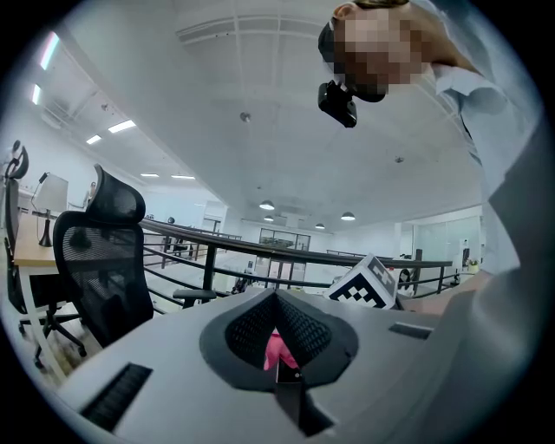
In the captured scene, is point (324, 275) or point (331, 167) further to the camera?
point (324, 275)

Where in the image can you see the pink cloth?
(276, 349)

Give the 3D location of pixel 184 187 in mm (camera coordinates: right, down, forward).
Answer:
(-4222, -1540, 5078)

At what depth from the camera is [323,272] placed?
272.46 inches

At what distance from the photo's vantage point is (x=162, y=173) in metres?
4.395

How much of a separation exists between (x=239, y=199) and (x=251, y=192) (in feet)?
2.412

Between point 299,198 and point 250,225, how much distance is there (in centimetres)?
319.4

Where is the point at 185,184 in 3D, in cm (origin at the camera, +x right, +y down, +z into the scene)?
(-411.7, -167.0, 499.1)

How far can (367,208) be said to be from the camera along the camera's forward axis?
4714 mm

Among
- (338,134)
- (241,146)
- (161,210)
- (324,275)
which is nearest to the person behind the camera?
(338,134)

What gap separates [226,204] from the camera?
4.774 m

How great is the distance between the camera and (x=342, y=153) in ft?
9.985

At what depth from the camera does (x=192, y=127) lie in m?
1.834

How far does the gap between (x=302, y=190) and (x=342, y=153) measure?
98.61 inches

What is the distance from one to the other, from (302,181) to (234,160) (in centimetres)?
254.4

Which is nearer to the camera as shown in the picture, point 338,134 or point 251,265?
point 338,134

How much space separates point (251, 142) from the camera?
323.1cm

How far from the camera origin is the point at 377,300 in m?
0.114
